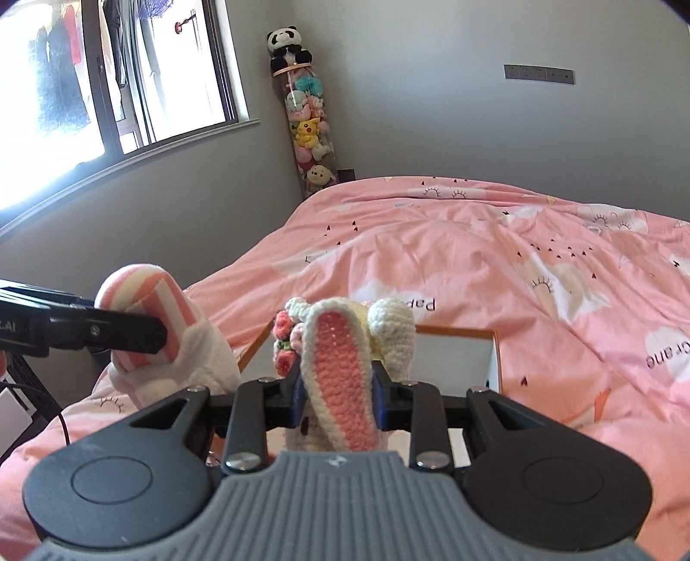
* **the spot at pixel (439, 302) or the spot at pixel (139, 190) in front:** spot at pixel (439, 302)
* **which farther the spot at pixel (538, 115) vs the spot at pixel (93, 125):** spot at pixel (538, 115)
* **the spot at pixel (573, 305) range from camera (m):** 0.46
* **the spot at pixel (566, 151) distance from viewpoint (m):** 1.39
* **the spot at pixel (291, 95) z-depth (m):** 1.81
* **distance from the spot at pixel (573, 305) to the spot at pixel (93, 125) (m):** 1.81
